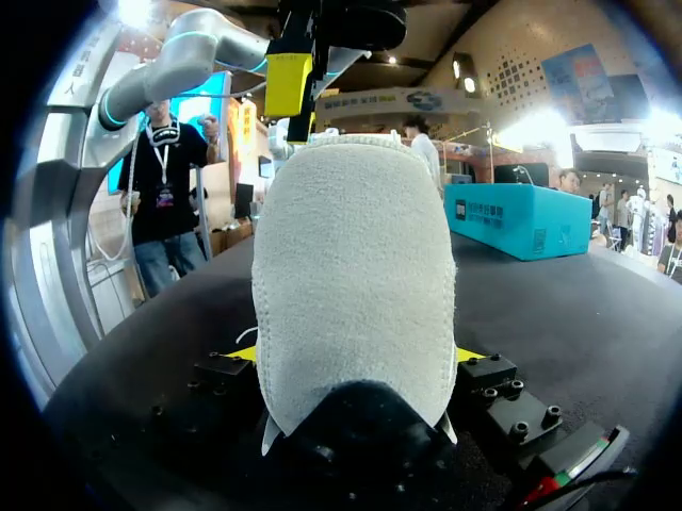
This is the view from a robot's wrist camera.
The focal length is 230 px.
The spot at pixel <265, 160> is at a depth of 4.869 metres.
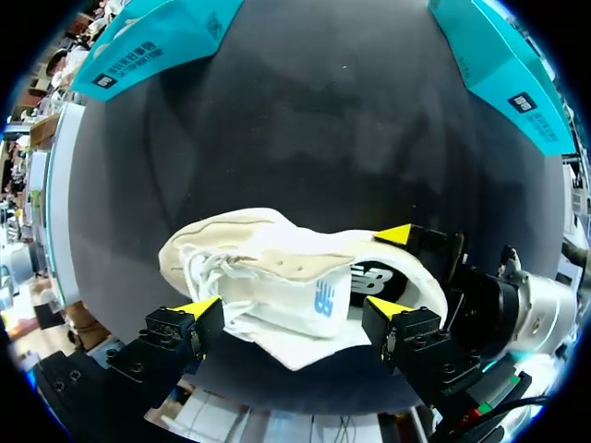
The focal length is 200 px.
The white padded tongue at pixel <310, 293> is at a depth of 0.131 metres.
